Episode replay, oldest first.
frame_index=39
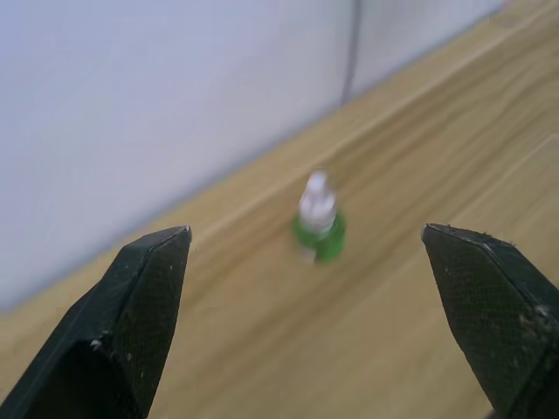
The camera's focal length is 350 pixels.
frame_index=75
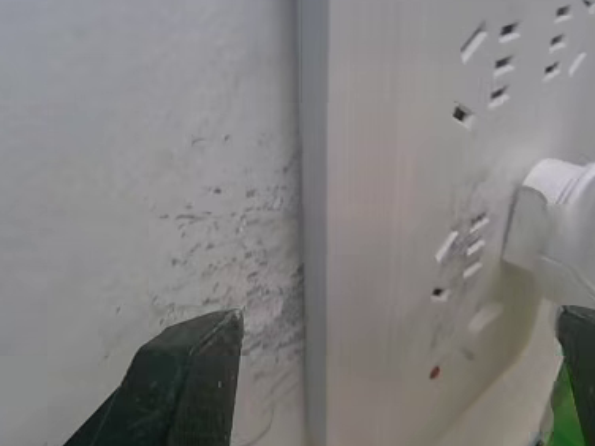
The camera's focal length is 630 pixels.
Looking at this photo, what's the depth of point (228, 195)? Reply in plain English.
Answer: The camera depth at point (228, 195) is 0.118 metres.
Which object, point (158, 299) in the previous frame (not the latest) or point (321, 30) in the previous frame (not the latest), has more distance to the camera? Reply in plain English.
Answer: From the camera's viewpoint, the farther of point (158, 299) in the previous frame (not the latest) and point (321, 30) in the previous frame (not the latest) is point (321, 30) in the previous frame (not the latest).
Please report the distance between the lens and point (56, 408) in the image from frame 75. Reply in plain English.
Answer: Measured from the camera, point (56, 408) in the image from frame 75 is 0.111 metres away.
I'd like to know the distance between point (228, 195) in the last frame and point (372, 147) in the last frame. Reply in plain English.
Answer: Going straight from point (228, 195) in the last frame to point (372, 147) in the last frame covers 0.028 metres.
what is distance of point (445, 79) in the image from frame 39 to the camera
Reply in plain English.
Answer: The distance between the lens and point (445, 79) in the image from frame 39 is 0.436 metres.
